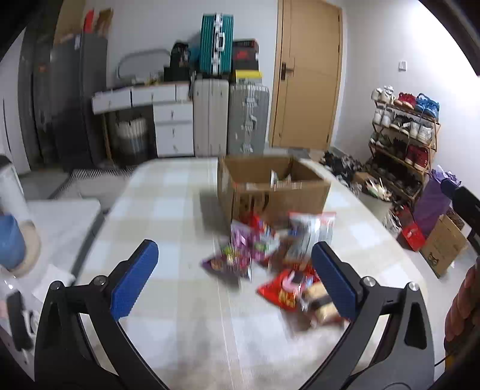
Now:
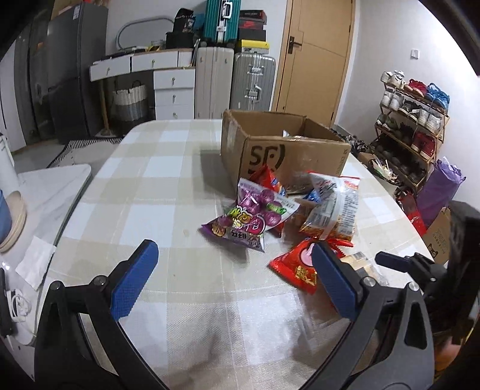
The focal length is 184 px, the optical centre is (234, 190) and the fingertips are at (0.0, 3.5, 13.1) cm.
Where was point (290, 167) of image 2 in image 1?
[275, 208]
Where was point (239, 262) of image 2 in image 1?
[233, 289]
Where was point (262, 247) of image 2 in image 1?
[250, 278]
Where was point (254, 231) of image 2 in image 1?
[243, 265]
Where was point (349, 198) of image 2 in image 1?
[323, 234]
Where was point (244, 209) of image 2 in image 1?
[235, 248]
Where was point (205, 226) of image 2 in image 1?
[205, 261]
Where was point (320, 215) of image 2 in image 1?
[297, 250]
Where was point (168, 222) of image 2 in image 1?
[174, 258]
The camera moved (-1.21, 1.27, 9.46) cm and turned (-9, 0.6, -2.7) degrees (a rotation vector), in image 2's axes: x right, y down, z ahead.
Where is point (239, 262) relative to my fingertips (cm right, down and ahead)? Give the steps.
Match in image 1: (233, 289)
Lens distortion: too large to triangulate
Estimated depth ≈ 22.9 cm
Right of the camera ≈ 0.7 cm
Down from the camera ≈ 9.5 cm
Offset = (right, down, depth) − fingertips = (0.7, 9.5, 22.9) − (0.0, 3.5, 13.1) = (0.7, 6.0, 9.8) cm
Would closing now pinch that exact spot? no
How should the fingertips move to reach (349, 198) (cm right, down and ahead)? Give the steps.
Match in image 1: (323, 234)
Lens distortion: too large to triangulate
Estimated depth ≈ 21.9 cm
Right of the camera ≈ 16.0 cm
Down from the camera ≈ 1.2 cm
Offset = (right, down, depth) − fingertips = (16.0, 1.2, 21.9) − (0.0, 3.5, 13.1) = (16.0, -2.3, 8.8) cm
Would closing now pinch that exact spot? no
